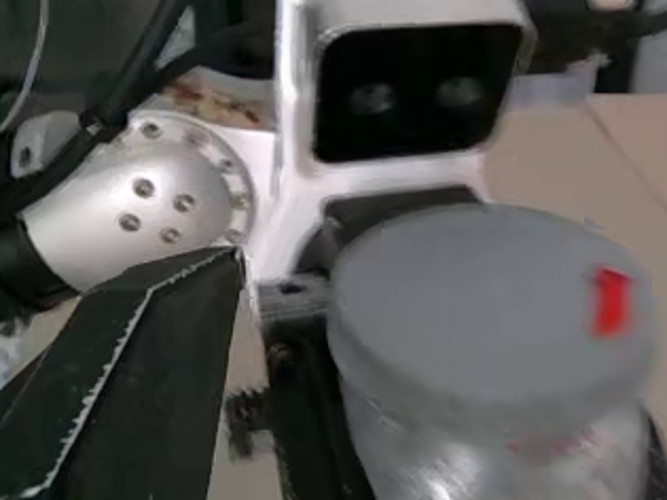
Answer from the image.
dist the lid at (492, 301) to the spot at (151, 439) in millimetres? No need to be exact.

52 mm.

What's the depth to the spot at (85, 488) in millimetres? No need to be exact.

64 mm.

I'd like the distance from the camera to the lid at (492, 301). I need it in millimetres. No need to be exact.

111 mm.

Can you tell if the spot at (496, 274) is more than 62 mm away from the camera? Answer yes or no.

Yes.

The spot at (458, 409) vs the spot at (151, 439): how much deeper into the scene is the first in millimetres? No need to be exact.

23 mm.

